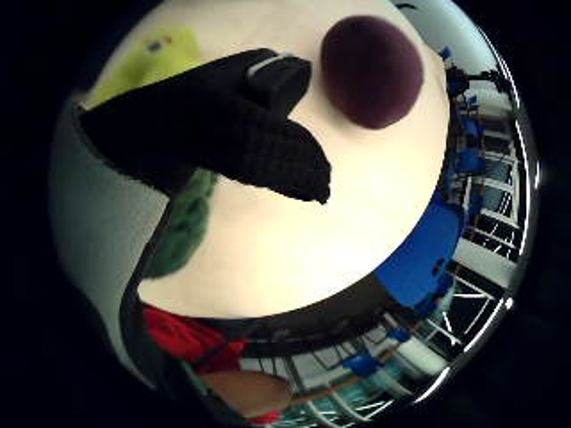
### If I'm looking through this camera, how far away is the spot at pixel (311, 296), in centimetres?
16.1 centimetres

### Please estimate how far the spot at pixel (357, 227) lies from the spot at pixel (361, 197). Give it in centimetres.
3.8 centimetres

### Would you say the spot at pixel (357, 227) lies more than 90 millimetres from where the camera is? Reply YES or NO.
YES

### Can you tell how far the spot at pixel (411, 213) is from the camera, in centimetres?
18.9 centimetres

